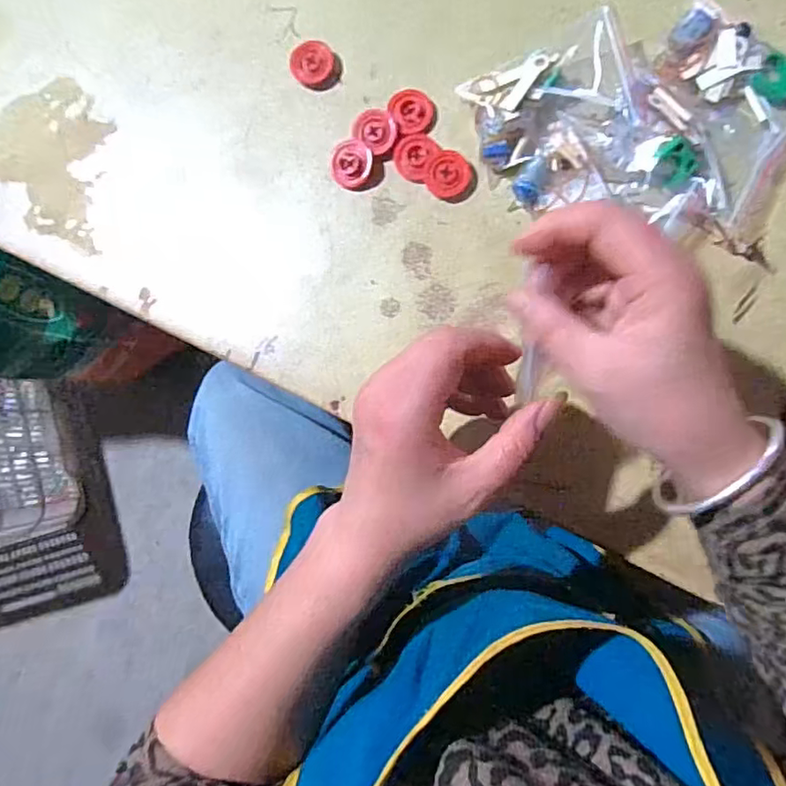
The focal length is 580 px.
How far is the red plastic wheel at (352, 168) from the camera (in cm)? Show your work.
Edge pixels: (352, 138), (352, 191)
True size ≈ 3.9 cm
Size in the image = 191 - 138 = 53 px
Depth = focal length × true size / size in the image = 580 × 3.9 / 53 = 42.7 cm
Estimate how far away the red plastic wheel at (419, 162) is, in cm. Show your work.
Edge pixels: (428, 135), (406, 180)
True size ≈ 3.6 cm
Size in the image = √((428 - 406)² + (180 - 135)²) = 50 px
Depth = focal length × true size / size in the image = 580 × 3.6 / 50 = 41.8 cm
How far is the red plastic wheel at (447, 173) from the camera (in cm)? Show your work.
Edge pixels: (450, 149), (450, 203)
True size ≈ 3.8 cm
Size in the image = 203 - 149 = 54 px
Depth = focal length × true size / size in the image = 580 × 3.8 / 54 = 40.8 cm
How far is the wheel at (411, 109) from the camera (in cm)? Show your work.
Edge pixels: (387, 111), (436, 111)
True size ≈ 3.6 cm
Size in the image = 436 - 387 = 49 px
Depth = focal length × true size / size in the image = 580 × 3.6 / 49 = 42.6 cm
